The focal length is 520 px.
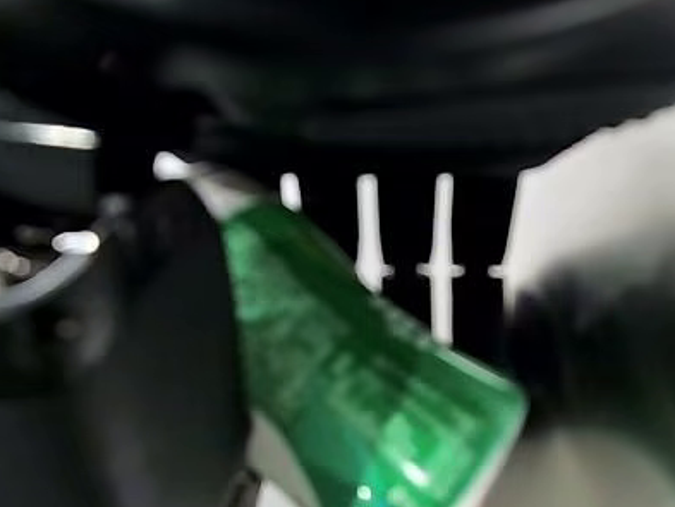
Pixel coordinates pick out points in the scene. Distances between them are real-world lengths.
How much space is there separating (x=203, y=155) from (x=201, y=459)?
0.141 ft

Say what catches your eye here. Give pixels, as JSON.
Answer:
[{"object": "green cup", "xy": [361, 394]}]

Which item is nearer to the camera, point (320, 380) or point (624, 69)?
point (624, 69)

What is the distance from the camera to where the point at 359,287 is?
10.2cm

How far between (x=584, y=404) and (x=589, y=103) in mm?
101

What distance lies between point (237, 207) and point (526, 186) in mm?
83

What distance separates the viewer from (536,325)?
134 mm

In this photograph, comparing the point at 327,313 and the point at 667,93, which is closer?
the point at 667,93

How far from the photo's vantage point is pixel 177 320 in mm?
68

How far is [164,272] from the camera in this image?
0.217ft

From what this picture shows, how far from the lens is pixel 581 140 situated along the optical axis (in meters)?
0.07

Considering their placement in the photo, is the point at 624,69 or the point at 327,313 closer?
the point at 624,69

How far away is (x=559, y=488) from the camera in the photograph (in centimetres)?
14.0

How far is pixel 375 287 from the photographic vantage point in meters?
0.12

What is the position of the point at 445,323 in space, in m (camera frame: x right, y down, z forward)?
(0.028, 0.018, 0.129)

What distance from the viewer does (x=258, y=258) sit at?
10.1cm

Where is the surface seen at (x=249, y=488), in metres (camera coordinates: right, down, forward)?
(-0.015, 0.040, 0.087)
